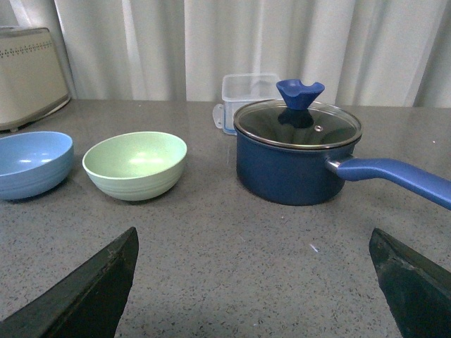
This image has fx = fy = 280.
Would the long blue handle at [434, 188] survive a crop that discards everything to the left of the gripper? Answer: yes
Scanning the gripper right-to-left across the camera view, does it line up with the long blue handle before or after crossing where it is now? Answer: before
